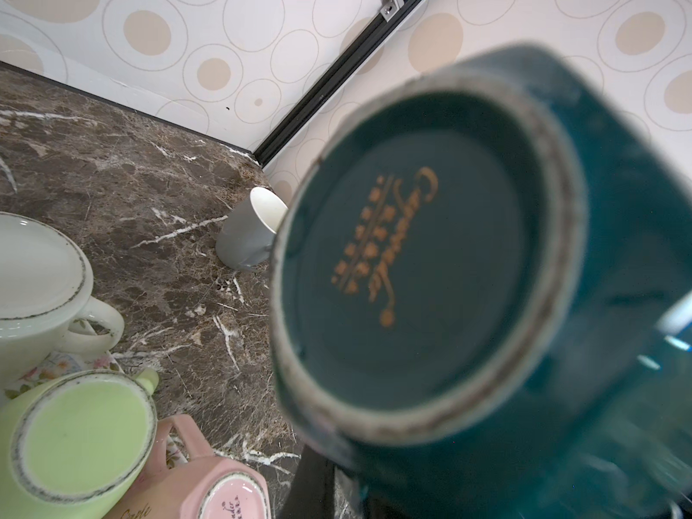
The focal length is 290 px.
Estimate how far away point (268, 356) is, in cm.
40.0
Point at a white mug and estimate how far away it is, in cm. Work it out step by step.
Pixel: (249, 228)
Opposite edges: (232, 267), (269, 190)
Apparent size = √((269 - 232)² + (267 - 190)²) = 85 px
True size ≈ 11.7 cm
Distance = focal length × true size / apparent size = 290 × 11.7 / 85 = 39.9 cm
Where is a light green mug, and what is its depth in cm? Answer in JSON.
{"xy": [53, 458], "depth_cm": 12.9}
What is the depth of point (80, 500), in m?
0.129
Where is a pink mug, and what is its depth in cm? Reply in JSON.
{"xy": [209, 487], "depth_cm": 16.4}
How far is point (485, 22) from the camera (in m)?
0.536
